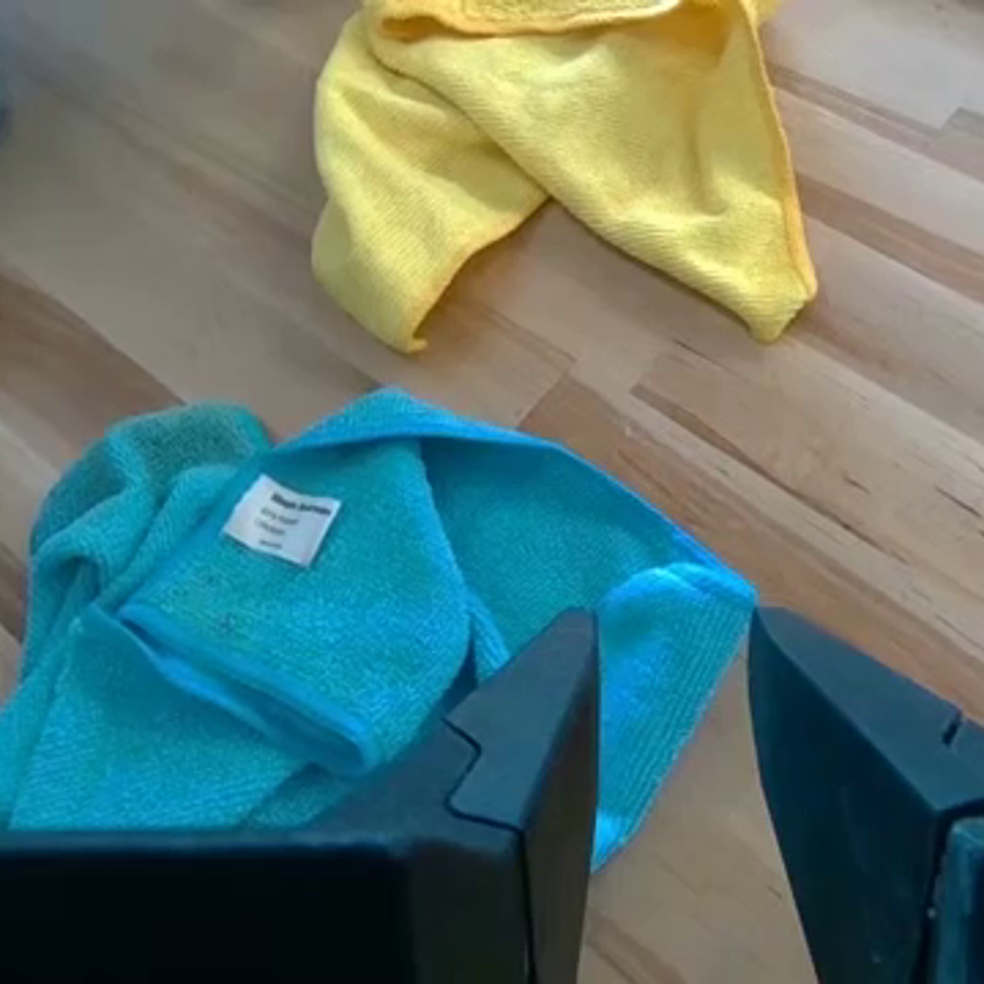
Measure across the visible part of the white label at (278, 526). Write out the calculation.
Physical span ≈ 2.0 cm
Edge pixels: (268, 556), (291, 491)
Apparent span = √((291 - 268)² + (556 - 491)²) = 69 px
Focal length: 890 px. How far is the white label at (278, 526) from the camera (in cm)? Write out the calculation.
Distance from the camera = focal length × physical span / apparent span = 890 × 2.0 / 69 = 25.8 cm
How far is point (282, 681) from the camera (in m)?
0.220
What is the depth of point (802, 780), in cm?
8.6
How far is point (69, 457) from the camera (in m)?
0.293
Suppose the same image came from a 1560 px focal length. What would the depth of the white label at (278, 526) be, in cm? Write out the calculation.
Distance from the camera = focal length × physical span / apparent span = 1560 × 2.0 / 69 = 45.2 cm
